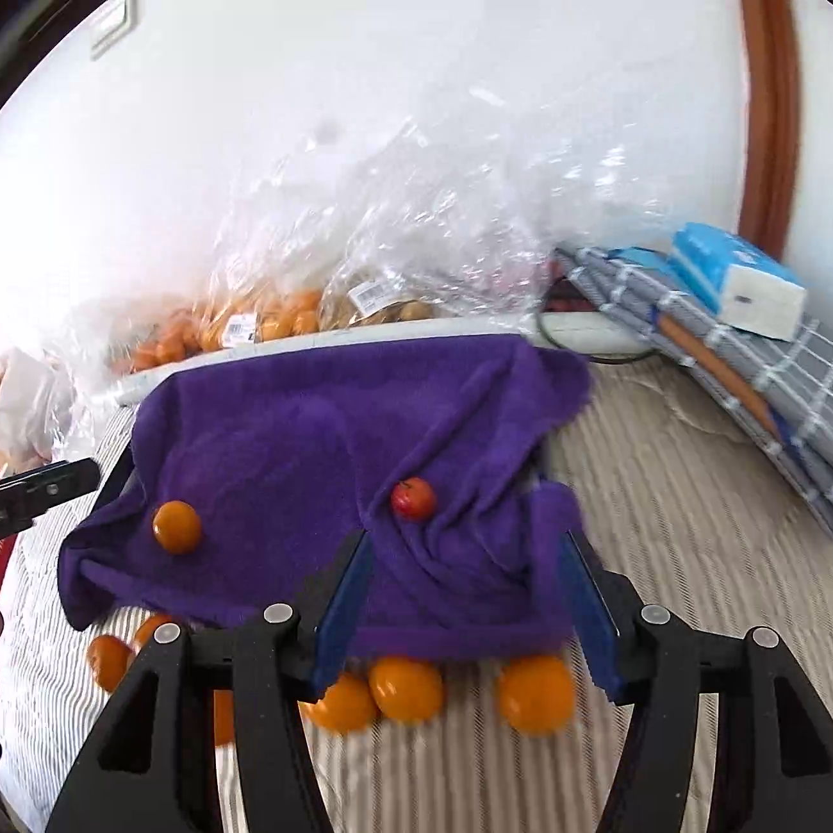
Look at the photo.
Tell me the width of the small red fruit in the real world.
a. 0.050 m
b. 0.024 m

b

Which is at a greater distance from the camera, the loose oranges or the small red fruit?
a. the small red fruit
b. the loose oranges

a

